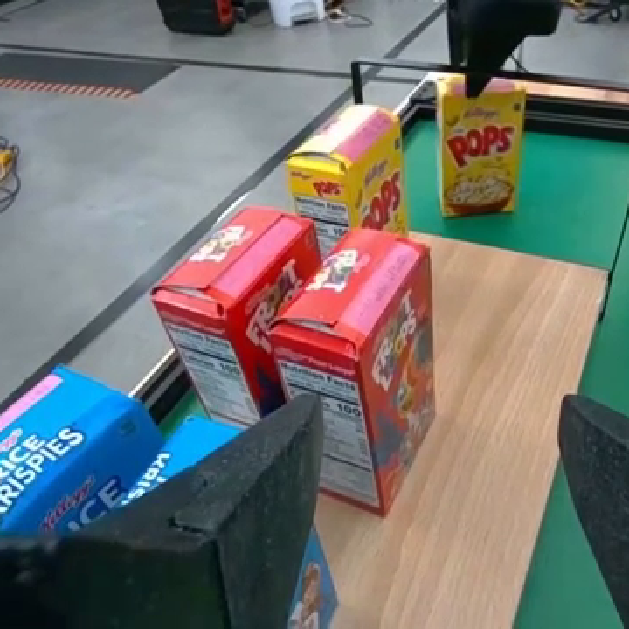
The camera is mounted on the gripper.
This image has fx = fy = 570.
<question>How far must I push the gripper forward so the fingertips line up with the blue boxes @ (35, 463)? [cm]</question>
<answer>5.3 centimetres</answer>
<question>Determine the vertical component, in the gripper camera image, of the blue boxes @ (35, 463)'s offset from the gripper's pointing line. [cm]</question>
<answer>down 4.7 centimetres</answer>
<question>Side offset from my fingertips to the blue boxes @ (35, 463)? [cm]</question>
<answer>left 12.2 centimetres</answer>
